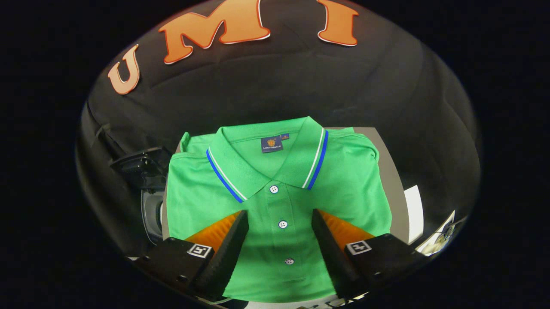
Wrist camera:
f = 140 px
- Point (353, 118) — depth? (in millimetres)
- I'd estimate 687 millimetres.
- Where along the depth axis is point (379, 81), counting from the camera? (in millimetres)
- 440 millimetres, roughly.
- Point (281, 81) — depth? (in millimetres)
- Point (281, 81) sits about 466 millimetres away.
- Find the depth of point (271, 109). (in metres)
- It's 0.596 metres away.
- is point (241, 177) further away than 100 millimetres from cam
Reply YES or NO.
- YES
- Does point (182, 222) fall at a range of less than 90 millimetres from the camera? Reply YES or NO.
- NO
